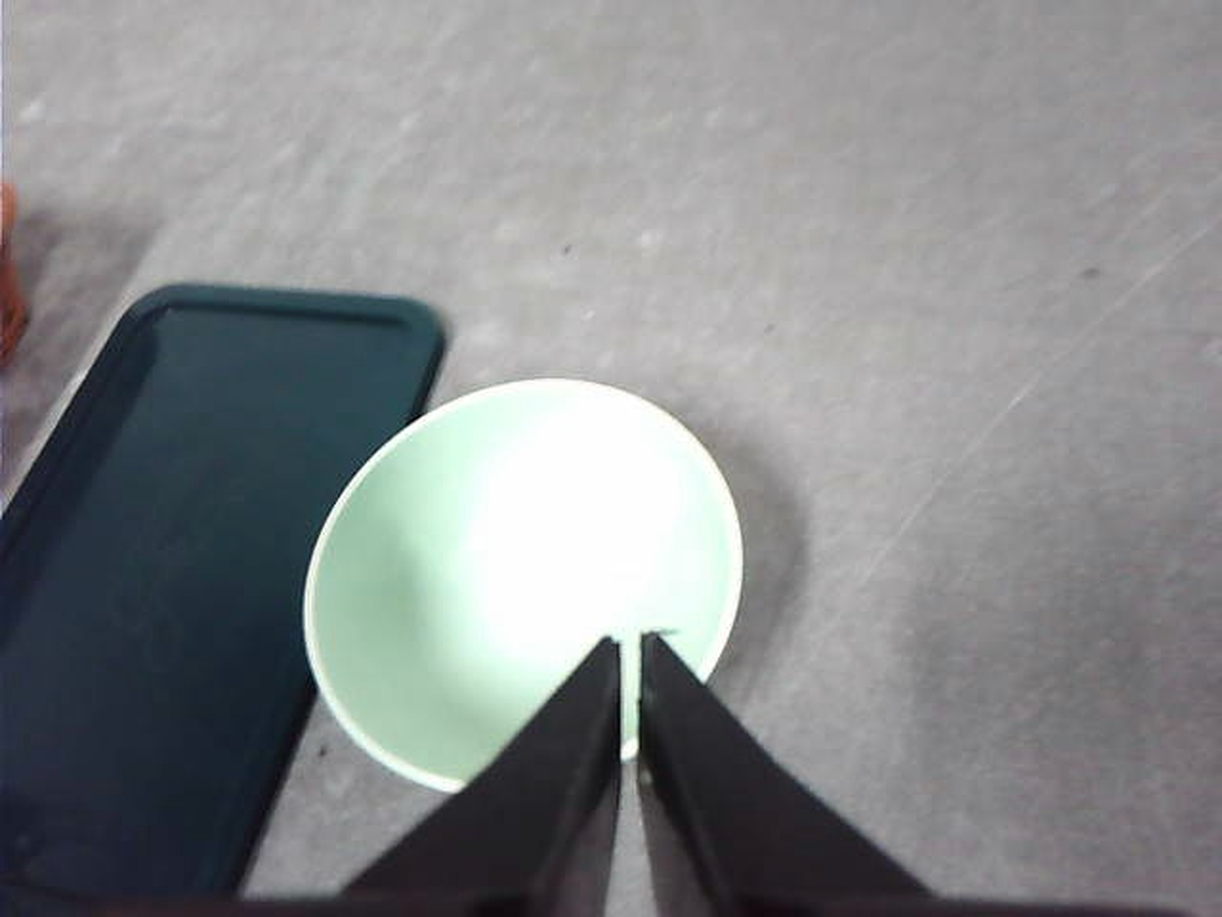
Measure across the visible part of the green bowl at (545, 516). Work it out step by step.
True span ≈ 13.8 cm
Edge pixels: (305, 620), (740, 536)
Span in the image = √((740 - 305)² + (620 - 536)²) = 443 px
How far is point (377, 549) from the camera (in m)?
0.303
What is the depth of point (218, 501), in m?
0.354
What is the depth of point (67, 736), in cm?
30.9
